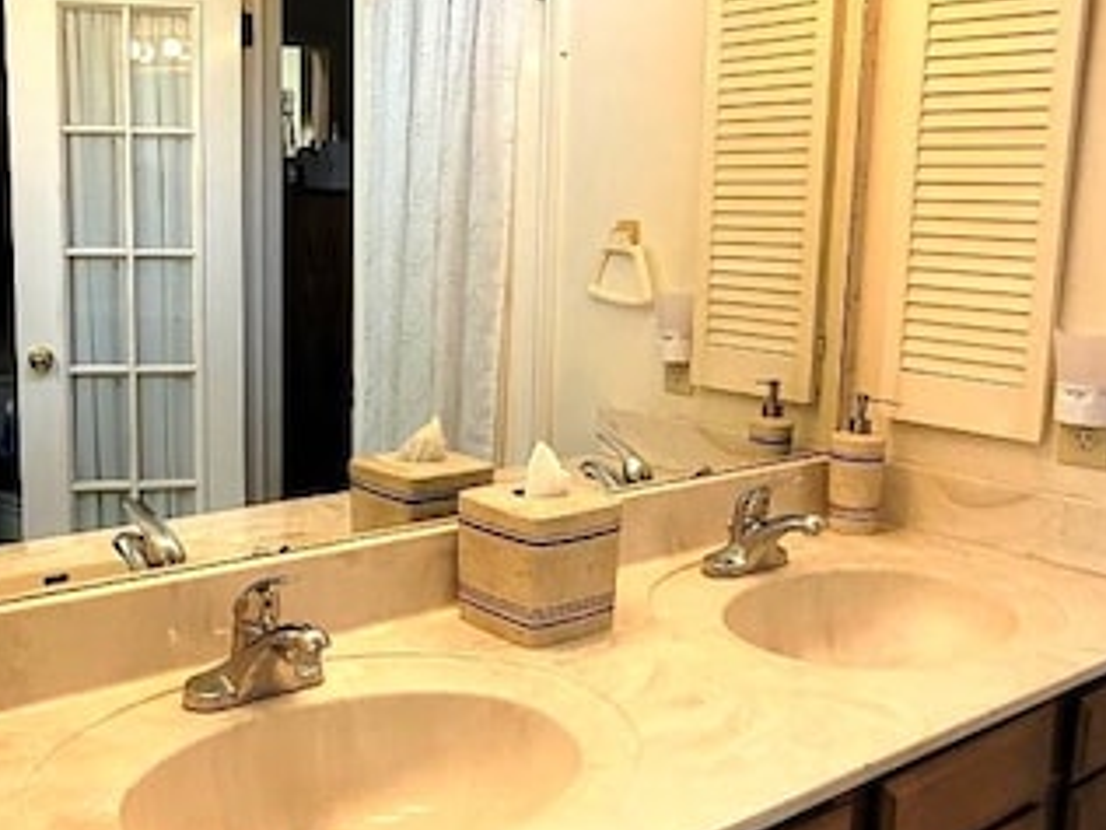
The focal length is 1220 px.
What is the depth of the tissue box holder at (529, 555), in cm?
137.5
